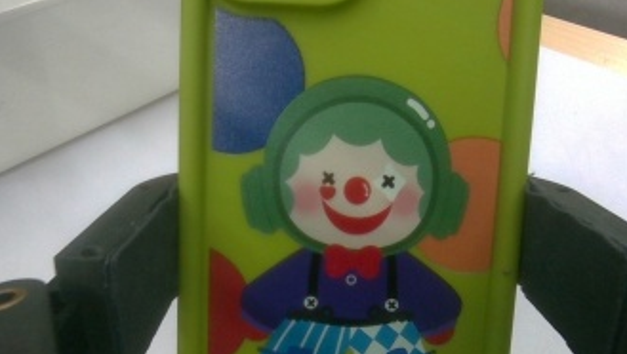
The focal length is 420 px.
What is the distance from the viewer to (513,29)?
77 mm

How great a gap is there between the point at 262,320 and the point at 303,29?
0.191 feet

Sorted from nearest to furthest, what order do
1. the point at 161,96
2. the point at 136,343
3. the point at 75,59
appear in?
the point at 136,343 < the point at 75,59 < the point at 161,96

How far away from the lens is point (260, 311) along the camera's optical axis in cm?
8.4

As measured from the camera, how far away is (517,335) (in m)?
0.18

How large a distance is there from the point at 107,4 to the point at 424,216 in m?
0.24

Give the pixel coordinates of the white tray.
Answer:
(29, 82)

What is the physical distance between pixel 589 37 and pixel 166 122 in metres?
0.37

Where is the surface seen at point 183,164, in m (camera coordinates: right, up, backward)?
(-0.025, 0.002, -0.081)

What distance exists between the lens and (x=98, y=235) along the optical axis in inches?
2.48

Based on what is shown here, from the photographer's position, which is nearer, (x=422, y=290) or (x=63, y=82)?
(x=422, y=290)

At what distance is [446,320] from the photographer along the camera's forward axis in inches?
3.30

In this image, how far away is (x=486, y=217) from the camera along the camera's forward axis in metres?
0.08

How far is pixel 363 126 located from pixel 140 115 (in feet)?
0.85

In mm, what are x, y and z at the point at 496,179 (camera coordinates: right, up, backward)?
(36, -1, -81)

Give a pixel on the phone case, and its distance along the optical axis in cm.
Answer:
[355,176], 8.0 cm

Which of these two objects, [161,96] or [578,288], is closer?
[578,288]

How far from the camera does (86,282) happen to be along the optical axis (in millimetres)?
56

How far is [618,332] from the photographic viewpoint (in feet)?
0.21
